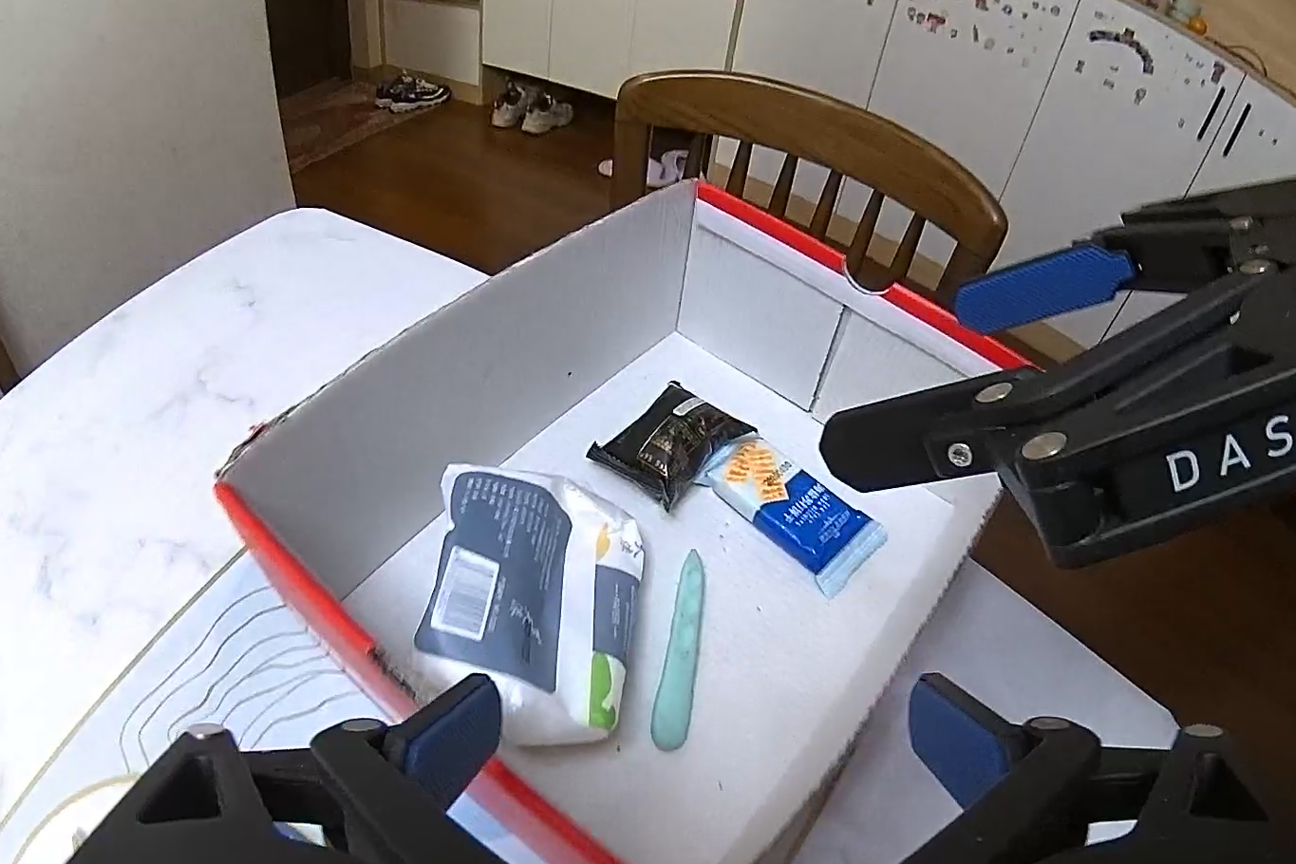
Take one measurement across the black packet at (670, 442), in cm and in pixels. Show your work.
Real size ~ 4.5 cm
Opposite edges: (643, 413), (698, 472)
Size in the image = sqrt((698 - 643)**2 + (472 - 413)**2) = 81 px
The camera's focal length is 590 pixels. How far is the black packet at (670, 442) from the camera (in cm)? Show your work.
Distance = focal length * real size / size in the image = 590 * 4.5 / 81 = 32.8 cm
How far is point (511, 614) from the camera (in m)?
0.222
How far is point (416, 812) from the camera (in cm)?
6.5
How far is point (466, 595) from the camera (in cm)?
21.7
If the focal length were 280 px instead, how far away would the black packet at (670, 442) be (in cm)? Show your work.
Distance = focal length * real size / size in the image = 280 * 4.5 / 81 = 15.6 cm
